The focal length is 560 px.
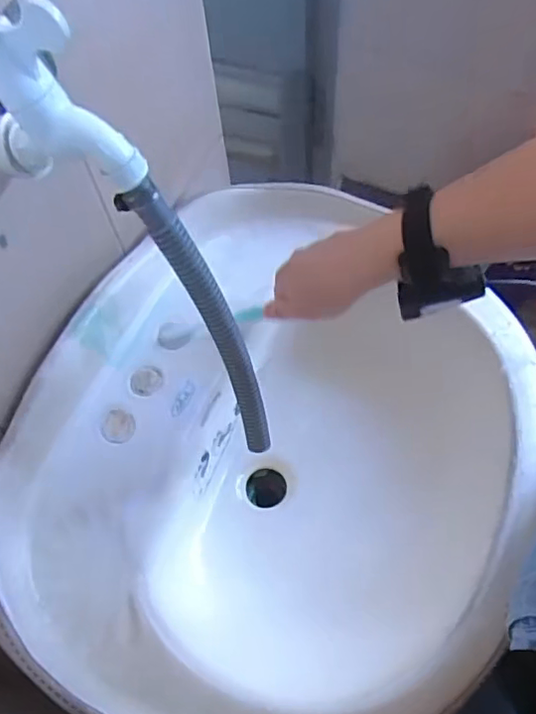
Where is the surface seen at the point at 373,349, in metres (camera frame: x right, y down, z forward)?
(0.125, 0.008, 0.652)

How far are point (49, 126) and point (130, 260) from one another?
228 mm

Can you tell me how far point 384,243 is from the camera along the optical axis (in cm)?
44.6

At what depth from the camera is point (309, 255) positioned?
494mm

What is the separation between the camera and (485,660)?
1.317ft

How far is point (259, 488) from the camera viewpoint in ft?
2.131

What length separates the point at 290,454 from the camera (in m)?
0.645

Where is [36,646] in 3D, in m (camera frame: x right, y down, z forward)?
(-0.174, 0.225, 0.392)

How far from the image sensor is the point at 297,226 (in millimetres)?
627

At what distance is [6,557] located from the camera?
0.422 m

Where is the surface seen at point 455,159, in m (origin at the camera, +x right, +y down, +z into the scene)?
(0.435, -0.404, 1.382)

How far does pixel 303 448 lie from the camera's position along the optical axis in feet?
2.126

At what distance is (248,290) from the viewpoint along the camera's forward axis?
593mm
